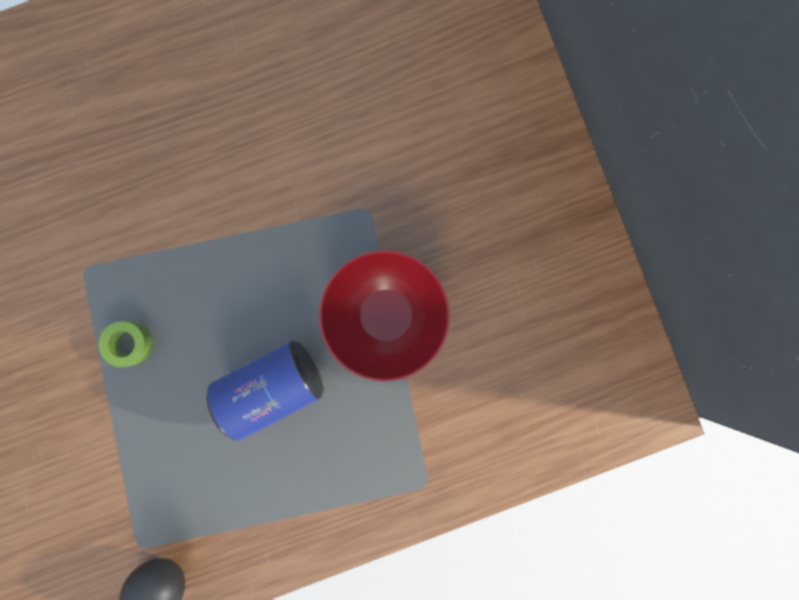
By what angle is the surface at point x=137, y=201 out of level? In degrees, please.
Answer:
0
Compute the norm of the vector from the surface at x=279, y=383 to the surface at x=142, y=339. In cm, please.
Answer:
19.0
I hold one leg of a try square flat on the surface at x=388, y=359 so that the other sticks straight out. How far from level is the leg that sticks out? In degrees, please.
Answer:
45
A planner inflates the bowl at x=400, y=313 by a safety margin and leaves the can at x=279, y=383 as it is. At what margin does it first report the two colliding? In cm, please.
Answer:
3.2
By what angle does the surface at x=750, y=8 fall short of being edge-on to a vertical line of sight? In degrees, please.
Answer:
0
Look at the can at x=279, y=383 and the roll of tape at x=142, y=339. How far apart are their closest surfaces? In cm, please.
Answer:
9.7
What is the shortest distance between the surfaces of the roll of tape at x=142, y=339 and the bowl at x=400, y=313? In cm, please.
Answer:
22.0
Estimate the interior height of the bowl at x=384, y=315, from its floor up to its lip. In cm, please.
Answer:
6.0
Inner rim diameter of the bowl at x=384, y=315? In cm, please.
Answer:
13.8
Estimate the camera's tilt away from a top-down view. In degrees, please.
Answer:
1
